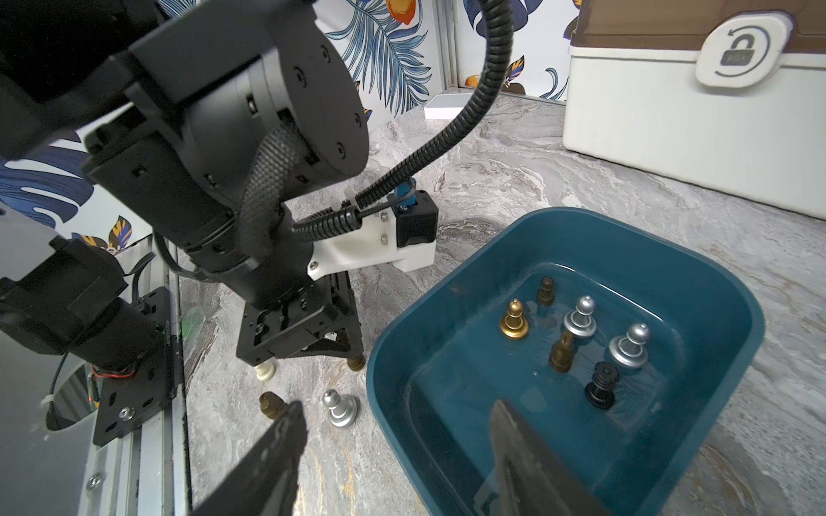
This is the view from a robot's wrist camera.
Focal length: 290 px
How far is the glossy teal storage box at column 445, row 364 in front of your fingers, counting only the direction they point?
5.1 in
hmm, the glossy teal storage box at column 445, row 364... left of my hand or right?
right
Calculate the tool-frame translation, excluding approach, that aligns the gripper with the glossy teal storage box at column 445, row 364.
right 1.5 in, then down 4.4 in
